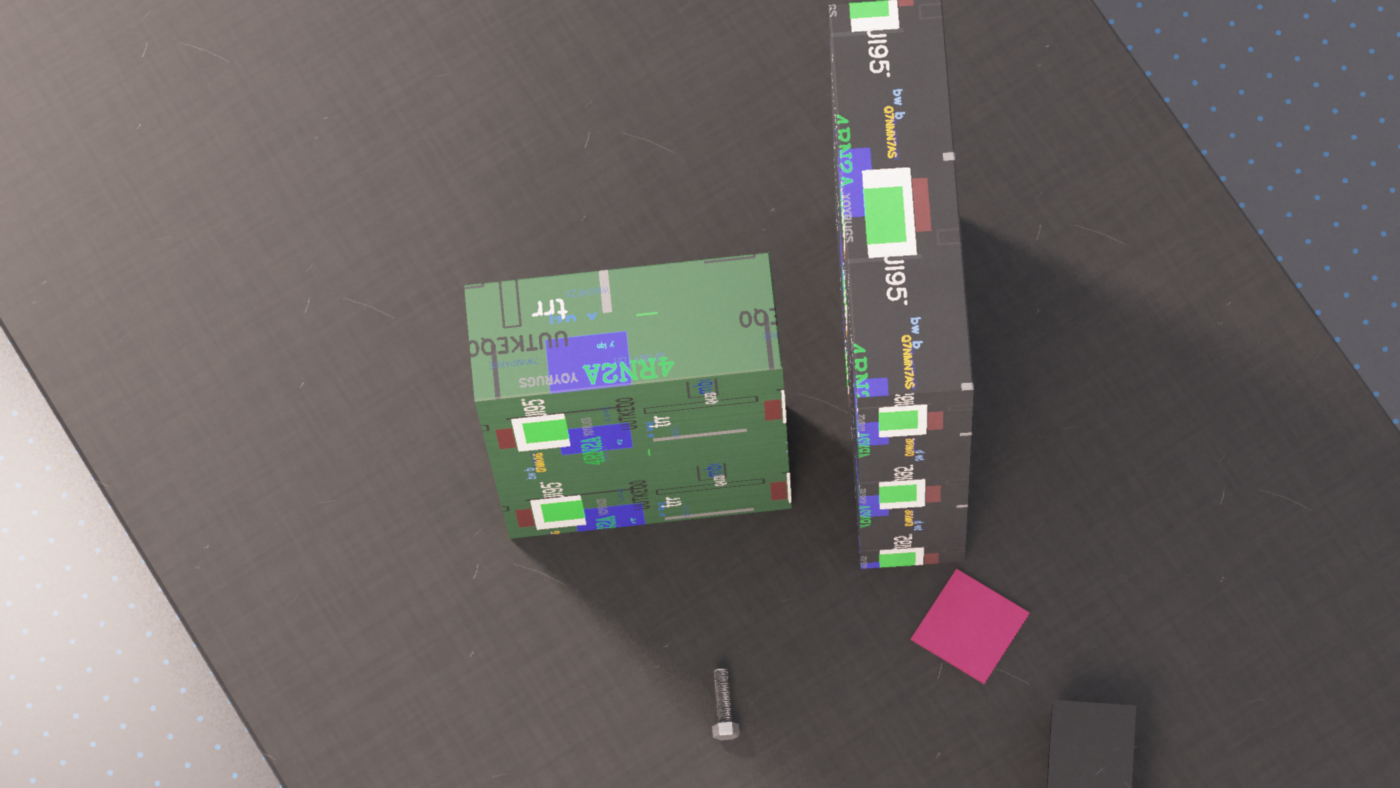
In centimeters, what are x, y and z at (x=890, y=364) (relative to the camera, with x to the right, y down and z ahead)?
(9.3, -1.4, 237.0)

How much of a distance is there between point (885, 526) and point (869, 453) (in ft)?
0.418

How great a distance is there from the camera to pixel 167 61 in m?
2.755

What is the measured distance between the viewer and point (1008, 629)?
262.7 centimetres

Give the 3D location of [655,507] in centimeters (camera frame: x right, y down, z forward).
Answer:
(-2.4, 6.2, 262.9)

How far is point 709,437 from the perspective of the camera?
2.524m

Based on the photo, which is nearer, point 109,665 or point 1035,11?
point 1035,11

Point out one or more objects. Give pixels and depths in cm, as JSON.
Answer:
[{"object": "box", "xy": [901, 281], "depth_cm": 238.4}]

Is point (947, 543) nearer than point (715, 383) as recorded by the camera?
No

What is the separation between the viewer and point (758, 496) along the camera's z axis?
2.629m

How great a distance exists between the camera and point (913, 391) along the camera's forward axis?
236.5 cm

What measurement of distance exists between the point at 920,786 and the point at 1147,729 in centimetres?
12.6

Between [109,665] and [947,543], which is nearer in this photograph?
[947,543]

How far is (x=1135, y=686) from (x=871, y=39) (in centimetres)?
41.4

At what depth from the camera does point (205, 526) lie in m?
2.665

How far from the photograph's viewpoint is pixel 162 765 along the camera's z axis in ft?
10.840

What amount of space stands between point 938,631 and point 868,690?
50 mm

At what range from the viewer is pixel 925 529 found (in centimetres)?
258.1
